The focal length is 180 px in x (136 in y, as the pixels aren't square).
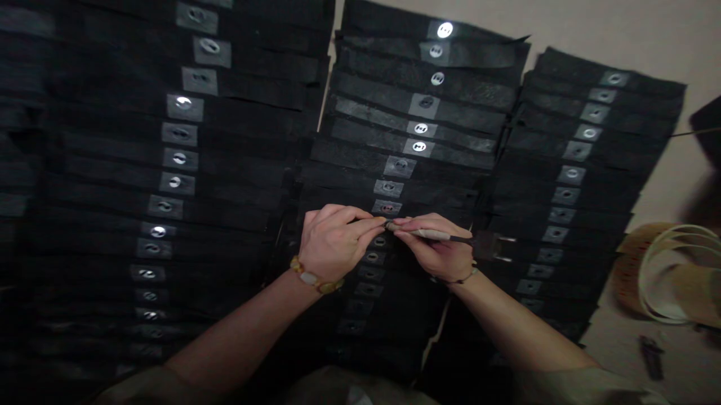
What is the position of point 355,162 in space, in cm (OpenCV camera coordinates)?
(0.4, -7.4, 24.3)

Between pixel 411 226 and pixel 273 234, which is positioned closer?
pixel 411 226

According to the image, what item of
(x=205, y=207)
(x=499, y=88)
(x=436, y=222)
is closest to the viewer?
(x=436, y=222)

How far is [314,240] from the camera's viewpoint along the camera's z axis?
0.197 metres

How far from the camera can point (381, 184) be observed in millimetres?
250

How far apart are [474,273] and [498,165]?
0.206 m

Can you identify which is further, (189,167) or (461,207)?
(461,207)

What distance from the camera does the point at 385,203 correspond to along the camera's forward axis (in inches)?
9.96

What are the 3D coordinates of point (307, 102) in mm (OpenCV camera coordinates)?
(-57, -172, 229)

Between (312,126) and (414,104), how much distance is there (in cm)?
14.6

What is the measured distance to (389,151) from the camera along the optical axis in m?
0.244

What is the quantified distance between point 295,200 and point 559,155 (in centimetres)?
41.1

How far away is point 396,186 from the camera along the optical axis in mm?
252

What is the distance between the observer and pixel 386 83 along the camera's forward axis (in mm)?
235

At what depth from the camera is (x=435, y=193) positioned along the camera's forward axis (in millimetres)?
263

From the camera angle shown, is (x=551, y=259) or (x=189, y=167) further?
(x=551, y=259)

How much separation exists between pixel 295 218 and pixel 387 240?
0.456 feet

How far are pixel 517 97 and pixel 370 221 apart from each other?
31.9 cm

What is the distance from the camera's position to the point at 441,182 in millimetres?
259

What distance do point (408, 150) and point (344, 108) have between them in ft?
0.364

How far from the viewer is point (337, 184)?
9.61 inches

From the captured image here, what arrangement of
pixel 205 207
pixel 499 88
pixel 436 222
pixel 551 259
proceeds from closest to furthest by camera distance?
1. pixel 436 222
2. pixel 205 207
3. pixel 499 88
4. pixel 551 259

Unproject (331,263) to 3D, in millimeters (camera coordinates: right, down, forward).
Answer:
(-23, 87, 191)
